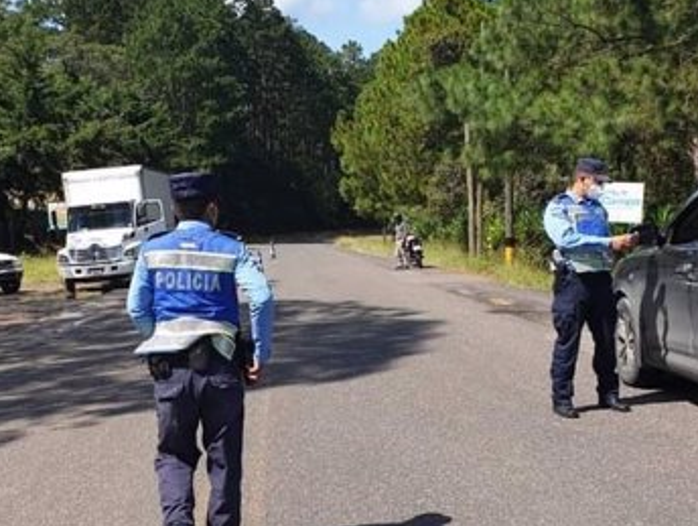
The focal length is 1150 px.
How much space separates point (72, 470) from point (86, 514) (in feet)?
4.44

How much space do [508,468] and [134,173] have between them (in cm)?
2675

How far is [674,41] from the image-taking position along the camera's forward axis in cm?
1727

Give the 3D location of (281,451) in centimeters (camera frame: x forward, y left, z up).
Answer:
(798, 48, -132)

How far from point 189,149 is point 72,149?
22.0m

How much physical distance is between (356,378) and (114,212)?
22.2 meters

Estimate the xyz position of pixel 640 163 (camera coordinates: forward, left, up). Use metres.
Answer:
(22.81, -5.67, 1.93)

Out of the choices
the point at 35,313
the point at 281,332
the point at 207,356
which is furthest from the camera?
the point at 35,313

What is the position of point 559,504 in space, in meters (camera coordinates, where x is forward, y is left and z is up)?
(6.23, -1.14, -1.31)

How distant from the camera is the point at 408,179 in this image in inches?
2011

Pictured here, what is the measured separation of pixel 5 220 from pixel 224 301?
184ft

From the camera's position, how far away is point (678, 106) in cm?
1754

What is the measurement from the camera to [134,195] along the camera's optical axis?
32549 millimetres

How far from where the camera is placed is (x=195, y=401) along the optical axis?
502 centimetres

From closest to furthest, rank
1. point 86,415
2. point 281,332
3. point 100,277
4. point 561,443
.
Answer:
point 561,443, point 86,415, point 281,332, point 100,277

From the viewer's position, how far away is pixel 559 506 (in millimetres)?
6191

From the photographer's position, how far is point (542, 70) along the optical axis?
2041 centimetres

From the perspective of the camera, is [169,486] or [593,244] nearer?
[169,486]

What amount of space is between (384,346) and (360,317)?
4.12 m

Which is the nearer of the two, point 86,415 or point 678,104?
point 86,415

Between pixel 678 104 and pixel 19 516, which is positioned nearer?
pixel 19 516

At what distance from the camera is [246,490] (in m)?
6.84

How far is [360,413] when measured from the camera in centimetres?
948
